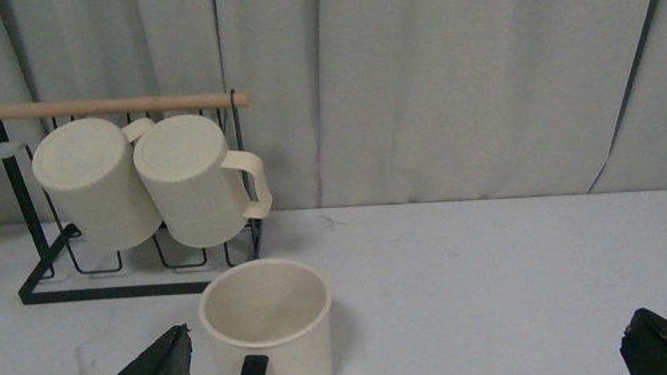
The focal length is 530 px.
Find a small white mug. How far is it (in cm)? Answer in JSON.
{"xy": [83, 162], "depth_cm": 40.8}
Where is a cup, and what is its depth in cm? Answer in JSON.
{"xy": [264, 310], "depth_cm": 43.4}
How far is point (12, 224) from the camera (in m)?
0.624
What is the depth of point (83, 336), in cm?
46.2
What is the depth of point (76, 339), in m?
0.459
